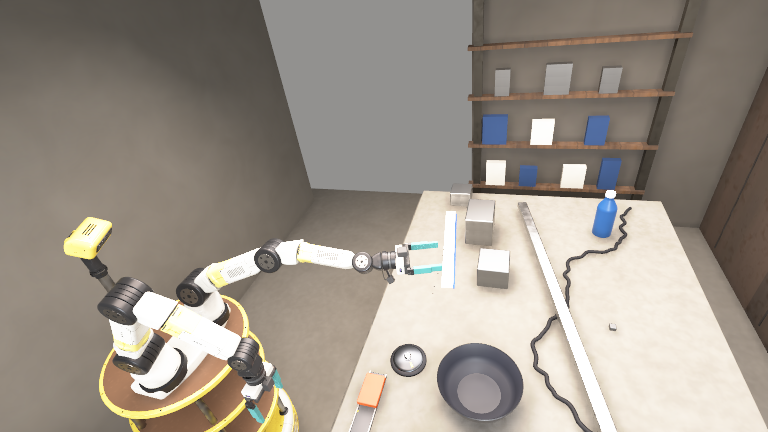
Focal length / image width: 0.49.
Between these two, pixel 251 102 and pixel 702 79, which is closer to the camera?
pixel 702 79

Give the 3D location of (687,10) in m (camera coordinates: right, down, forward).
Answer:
(1.747, -1.183, 2.241)

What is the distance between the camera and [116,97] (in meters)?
2.007

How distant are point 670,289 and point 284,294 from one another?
2.450 m

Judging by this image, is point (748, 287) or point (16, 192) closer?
point (16, 192)

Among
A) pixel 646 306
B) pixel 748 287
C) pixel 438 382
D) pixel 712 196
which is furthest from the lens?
pixel 712 196

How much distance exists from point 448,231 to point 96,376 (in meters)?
1.987

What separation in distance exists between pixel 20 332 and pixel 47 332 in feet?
0.355

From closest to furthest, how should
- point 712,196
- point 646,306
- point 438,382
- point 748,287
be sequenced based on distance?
point 438,382 → point 646,306 → point 748,287 → point 712,196

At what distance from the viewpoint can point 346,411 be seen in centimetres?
140.8

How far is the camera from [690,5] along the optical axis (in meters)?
2.224

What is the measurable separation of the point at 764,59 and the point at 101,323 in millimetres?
4040

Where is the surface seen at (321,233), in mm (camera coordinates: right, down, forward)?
(-584, 163, 3637)

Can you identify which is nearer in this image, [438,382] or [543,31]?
[438,382]

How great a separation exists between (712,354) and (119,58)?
9.619ft

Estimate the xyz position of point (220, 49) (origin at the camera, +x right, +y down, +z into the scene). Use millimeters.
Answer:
(-1127, -1148, 2683)

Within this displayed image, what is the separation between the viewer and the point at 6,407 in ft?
5.385

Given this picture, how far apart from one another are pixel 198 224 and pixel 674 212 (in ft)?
11.591

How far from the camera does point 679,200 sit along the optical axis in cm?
297.2

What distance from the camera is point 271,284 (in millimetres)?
3156

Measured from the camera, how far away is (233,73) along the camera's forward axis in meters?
2.821

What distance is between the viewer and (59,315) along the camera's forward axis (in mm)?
1815

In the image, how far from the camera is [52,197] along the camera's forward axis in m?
1.755
